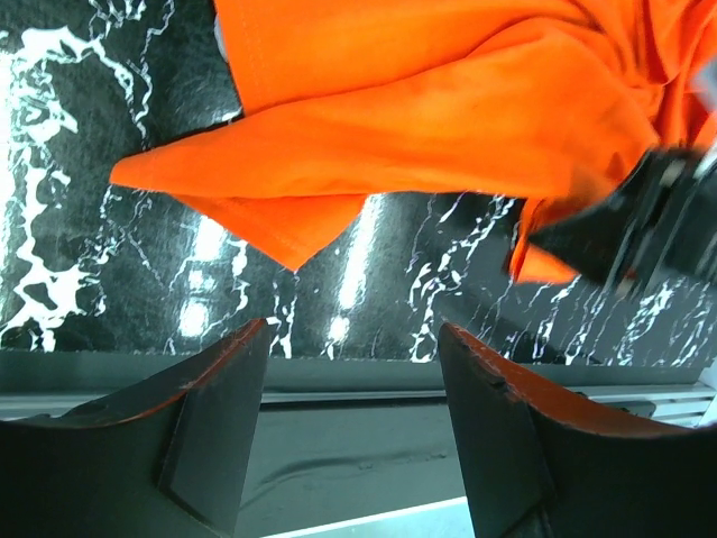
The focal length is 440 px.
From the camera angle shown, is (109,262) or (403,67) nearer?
(109,262)

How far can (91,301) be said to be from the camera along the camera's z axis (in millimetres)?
234

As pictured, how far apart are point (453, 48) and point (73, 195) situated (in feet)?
0.755

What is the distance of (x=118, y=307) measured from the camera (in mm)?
241

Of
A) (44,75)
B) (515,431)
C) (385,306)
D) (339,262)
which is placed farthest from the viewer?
(385,306)

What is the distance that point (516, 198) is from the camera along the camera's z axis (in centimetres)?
35.2

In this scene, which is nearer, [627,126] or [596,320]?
[627,126]

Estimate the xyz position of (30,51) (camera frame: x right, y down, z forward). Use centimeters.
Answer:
(-14.1, -9.4, 18.7)

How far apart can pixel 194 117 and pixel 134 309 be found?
111 millimetres

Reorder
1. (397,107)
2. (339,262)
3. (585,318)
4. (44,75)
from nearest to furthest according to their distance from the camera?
(44,75) < (397,107) < (339,262) < (585,318)

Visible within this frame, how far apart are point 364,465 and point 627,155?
0.341 metres

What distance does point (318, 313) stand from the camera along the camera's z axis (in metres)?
0.303

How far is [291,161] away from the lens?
0.231 m

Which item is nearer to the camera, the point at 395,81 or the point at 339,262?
the point at 395,81

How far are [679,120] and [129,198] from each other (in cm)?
44.1

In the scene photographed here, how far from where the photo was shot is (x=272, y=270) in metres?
0.276

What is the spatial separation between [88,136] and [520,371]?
21.6cm

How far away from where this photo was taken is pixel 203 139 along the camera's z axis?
0.220m

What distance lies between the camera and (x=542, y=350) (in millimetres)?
446

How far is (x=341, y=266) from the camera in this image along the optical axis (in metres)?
0.299

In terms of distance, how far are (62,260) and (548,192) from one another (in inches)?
12.57

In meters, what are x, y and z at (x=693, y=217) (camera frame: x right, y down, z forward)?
(0.202, -0.031, 0.260)

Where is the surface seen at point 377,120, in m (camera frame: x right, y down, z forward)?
(0.011, -0.086, 0.254)
